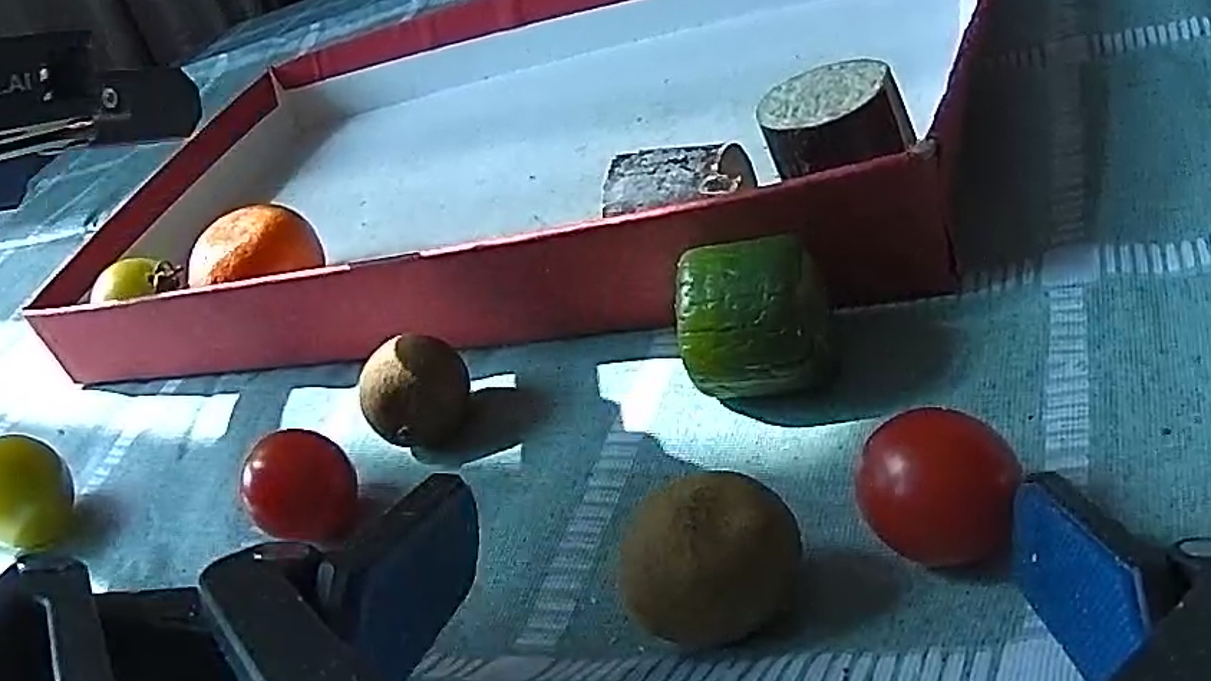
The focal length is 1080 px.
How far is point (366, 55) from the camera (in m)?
0.442
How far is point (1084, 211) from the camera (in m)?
0.232
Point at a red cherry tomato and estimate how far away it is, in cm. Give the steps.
Pixel: (937, 481)
Edge pixels: (921, 563), (949, 410)
Apparent size = √((949 − 921)² + (563 − 410)²) = 156 px
Actual size ≈ 2.4 cm
Distance from the camera = focal length × actual size ÷ apparent size = 1080 × 2.4 ÷ 156 = 16.6 cm
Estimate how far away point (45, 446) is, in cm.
25.4
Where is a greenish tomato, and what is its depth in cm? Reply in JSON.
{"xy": [20, 486], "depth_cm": 24.2}
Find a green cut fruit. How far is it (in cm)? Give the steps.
Pixel: (754, 306)
Edge pixels: (675, 329), (829, 307)
Apparent size = √((829 − 675)² + (329 − 307)²) = 156 px
Actual size ≈ 3.0 cm
Distance from the camera = focal length × actual size ÷ apparent size = 1080 × 3.0 ÷ 156 = 20.8 cm
